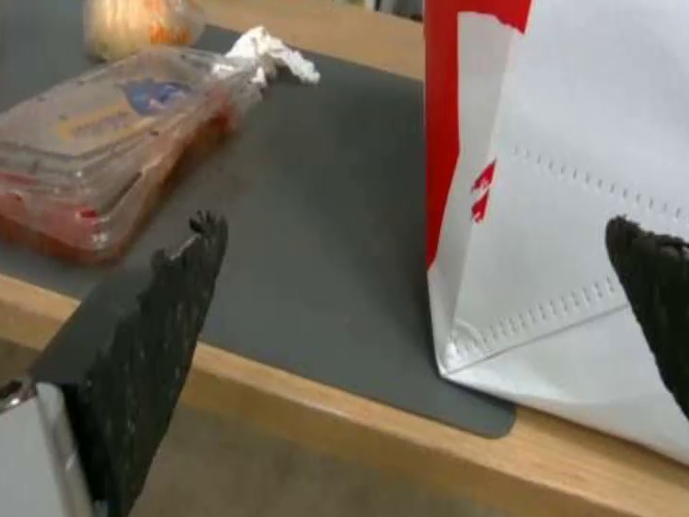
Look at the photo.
Operator: Is the point at column 397, row 365 at less than 50 cm from the camera? Write 1 for yes and 0 for no.
Robot: 1
Operator: How far does the camera sit from the point at column 376, row 314?
Robot: 26.9 cm
Operator: Could you estimate how far the point at column 199, row 72 is from the camera?
Robot: 38.3 cm
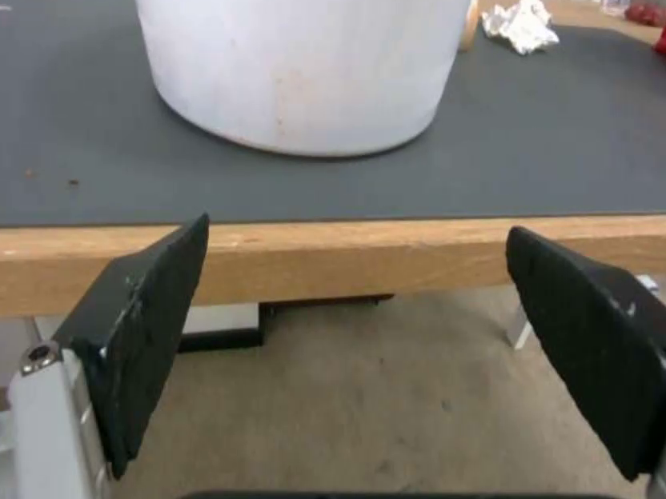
Operator: Is the point at column 613, row 292 at less than 6.1 cm from the camera? Write 1 for yes and 0 for no.
Robot: 0
Operator: How far does the camera sit from the point at column 46, row 112?
Robot: 19.9 cm
Operator: Could you estimate how far the point at column 489, row 168 is from the camera?
Robot: 22.1 cm
